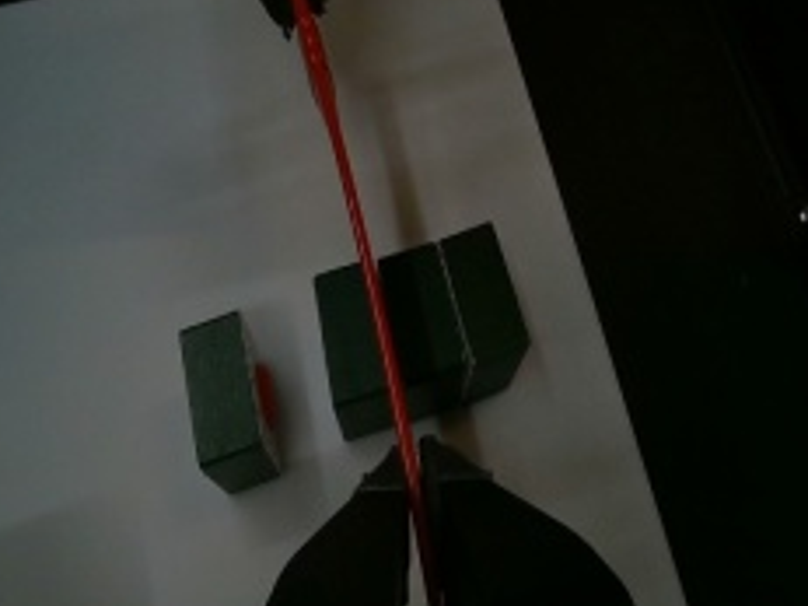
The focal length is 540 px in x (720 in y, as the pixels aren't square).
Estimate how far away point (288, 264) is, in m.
0.223
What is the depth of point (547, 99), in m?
0.247
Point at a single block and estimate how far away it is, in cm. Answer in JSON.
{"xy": [232, 404], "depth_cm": 17.0}
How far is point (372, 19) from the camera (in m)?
0.259
